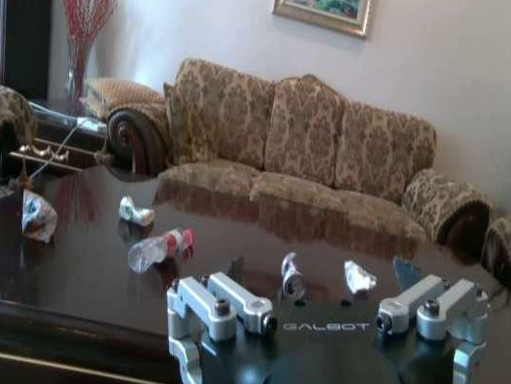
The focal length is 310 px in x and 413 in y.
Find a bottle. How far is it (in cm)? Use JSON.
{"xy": [153, 250], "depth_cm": 73.9}
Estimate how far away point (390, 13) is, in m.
2.62
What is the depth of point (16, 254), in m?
0.69
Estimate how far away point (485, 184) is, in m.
2.73
